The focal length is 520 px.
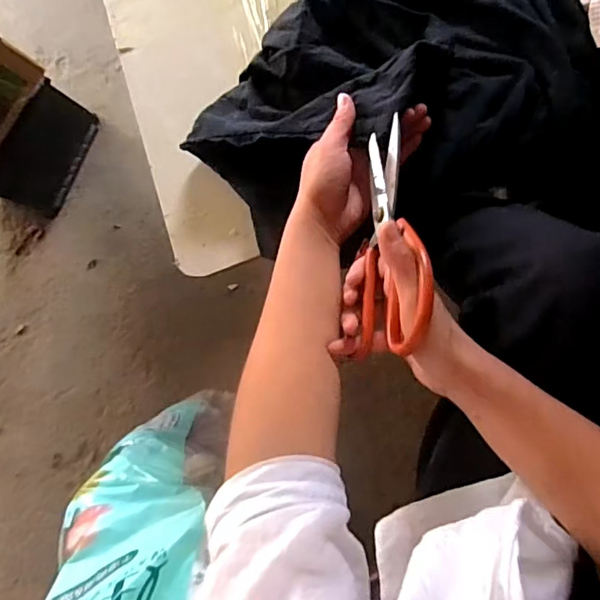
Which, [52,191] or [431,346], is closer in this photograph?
[431,346]

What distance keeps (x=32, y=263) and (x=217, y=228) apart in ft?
2.38

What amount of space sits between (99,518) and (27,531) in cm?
46.8

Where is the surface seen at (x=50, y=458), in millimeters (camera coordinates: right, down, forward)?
(-459, 294, 1076)

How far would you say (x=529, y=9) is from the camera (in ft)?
1.50

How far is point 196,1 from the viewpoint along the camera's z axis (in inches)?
22.44

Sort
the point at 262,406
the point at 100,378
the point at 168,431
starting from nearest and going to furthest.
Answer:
1. the point at 262,406
2. the point at 168,431
3. the point at 100,378

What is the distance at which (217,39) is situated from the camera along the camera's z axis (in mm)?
556

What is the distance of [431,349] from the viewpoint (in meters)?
0.34

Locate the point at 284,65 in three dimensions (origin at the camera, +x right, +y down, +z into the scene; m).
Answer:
(-0.012, -0.227, 0.492)

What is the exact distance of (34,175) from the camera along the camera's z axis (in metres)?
1.02

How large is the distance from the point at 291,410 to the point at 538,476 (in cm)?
18.1

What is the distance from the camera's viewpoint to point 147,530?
0.68m

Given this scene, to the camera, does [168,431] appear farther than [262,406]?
Yes

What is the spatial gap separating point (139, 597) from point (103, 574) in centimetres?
6.6

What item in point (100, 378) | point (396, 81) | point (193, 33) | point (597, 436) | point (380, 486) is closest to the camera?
point (597, 436)

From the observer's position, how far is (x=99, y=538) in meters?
0.69

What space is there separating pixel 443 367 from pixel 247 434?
14.9 centimetres

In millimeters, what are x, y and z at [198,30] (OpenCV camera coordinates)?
(-107, -295, 566)

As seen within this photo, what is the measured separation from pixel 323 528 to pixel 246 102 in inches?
15.35

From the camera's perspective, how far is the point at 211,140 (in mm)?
503

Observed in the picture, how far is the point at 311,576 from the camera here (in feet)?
1.02

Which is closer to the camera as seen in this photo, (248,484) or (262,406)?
(248,484)
